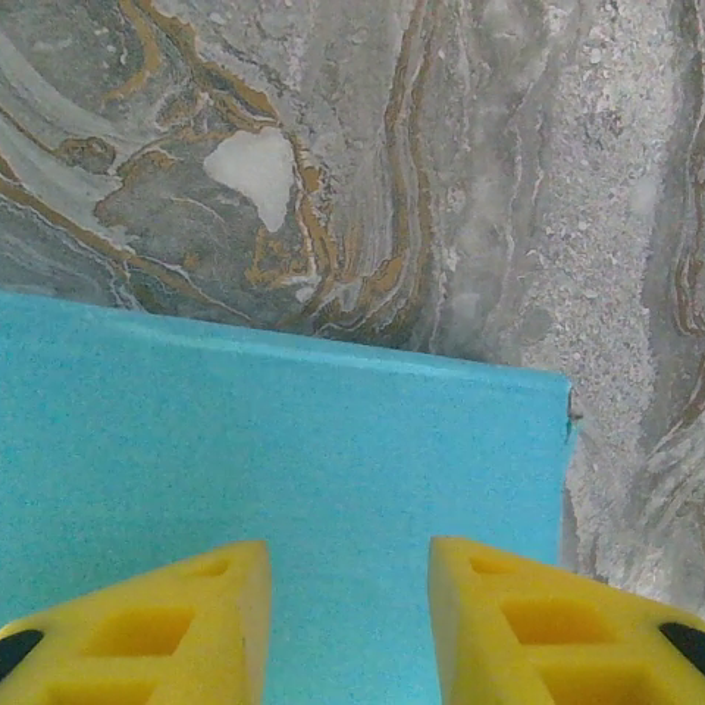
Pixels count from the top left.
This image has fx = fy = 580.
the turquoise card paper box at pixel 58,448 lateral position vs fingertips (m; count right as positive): -0.048
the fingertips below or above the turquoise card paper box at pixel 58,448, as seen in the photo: below
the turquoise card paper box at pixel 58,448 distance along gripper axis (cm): 1.0
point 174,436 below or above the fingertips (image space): above
